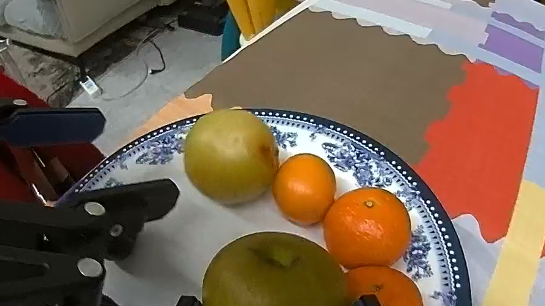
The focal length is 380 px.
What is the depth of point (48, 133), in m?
0.15
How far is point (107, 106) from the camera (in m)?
1.43
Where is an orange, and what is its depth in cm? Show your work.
Position in the image: (304, 188)
Endpoints: (286, 216), (322, 159)
Size in the image = √((322 - 286)² + (216 - 159)²) = 67 px
Real size ≈ 3.2 cm
Distance = focal length · real size / size in the image = 380 · 3.2 / 67 = 18.1 cm
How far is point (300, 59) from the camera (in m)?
0.28
